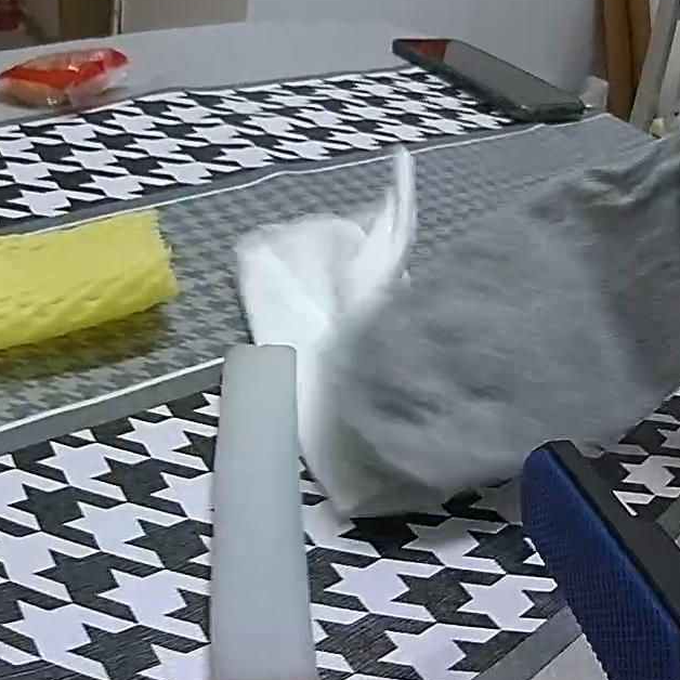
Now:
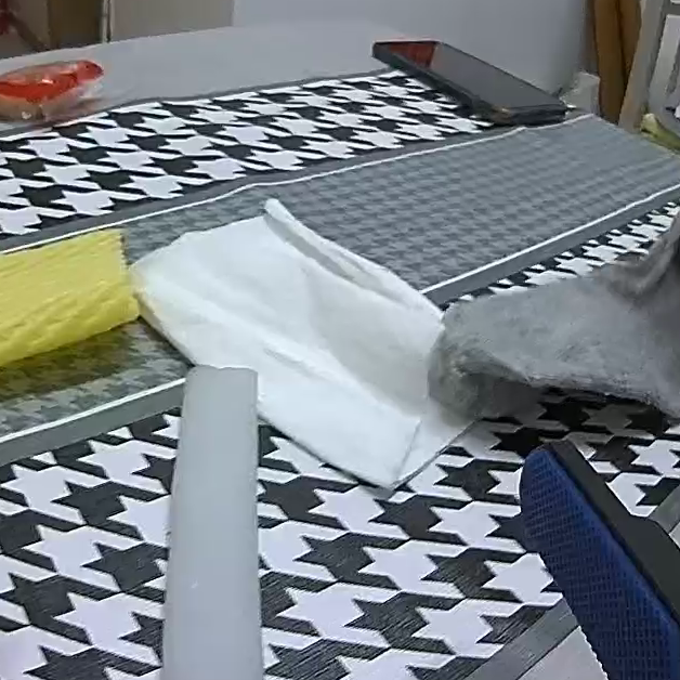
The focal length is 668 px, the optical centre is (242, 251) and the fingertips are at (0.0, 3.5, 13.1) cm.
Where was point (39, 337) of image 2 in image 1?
[78, 313]
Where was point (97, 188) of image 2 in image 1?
[126, 173]
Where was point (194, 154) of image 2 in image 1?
[221, 142]
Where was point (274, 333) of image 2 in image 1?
[312, 314]
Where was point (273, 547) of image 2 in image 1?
[317, 523]
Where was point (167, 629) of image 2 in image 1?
[213, 605]
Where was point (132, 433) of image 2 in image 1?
[172, 411]
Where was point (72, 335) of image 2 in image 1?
[109, 312]
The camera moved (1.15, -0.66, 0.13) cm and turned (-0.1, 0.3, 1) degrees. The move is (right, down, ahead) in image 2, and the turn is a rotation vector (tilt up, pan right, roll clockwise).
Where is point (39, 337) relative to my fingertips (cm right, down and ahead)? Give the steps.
In image 1: (78, 313)
Lens distortion: too large to triangulate
Estimated depth ≈ 19.5 cm
Right of the camera ≈ -6.2 cm
Down from the camera ≈ 2.6 cm
Offset = (right, down, depth) − fingertips = (-6.2, 2.6, 19.5) − (0.0, 3.5, 13.1) = (-6.2, -0.9, 6.4) cm
Between the fingers? no
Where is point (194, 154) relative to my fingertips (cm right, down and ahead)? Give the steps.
In image 1: (221, 142)
Lens distortion: small
With the camera's turn undone = (221, 142) rotated by (0.1, -0.3, -1) degrees = (216, 141)
Shift in x = 216 − 194 = 22 px
Pixels from centre = 216 − 242 = -26 px
Depth = (focal length × move right − pixels from centre × move ahead) ÷ shift = (668 × 1.15 − (-26) × 0.13) ÷ 22 = (768.2 − (-3.38)) ÷ 22 = 771.58 ÷ 22 = 35.1 cm
Right of the camera = (x − centre x) × depth ÷ focal length = (194 − 242) × 35.1 ÷ 668 = -2.5 cm
Down from the camera = (y − centre y) × depth ÷ focal length = (154 − 251) × 35.1 ÷ 668 = -5.1 cm
Offset = (right, down, depth) − fingertips = (-2.5, -5.1, 35.1) − (0.0, 3.5, 13.1) = (-2.5, -8.6, 22.0) cm
Between the fingers? no
